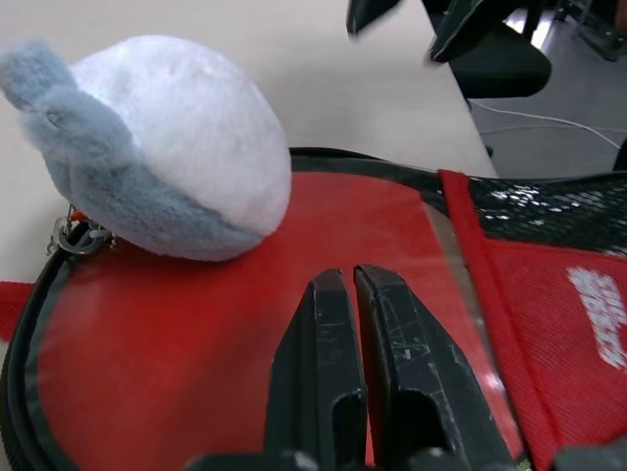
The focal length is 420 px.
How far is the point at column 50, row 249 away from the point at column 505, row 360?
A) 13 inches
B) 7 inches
B
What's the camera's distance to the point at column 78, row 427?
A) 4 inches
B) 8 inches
A
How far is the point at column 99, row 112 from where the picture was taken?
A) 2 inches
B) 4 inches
B
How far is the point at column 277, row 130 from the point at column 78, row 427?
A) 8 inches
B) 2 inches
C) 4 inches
C
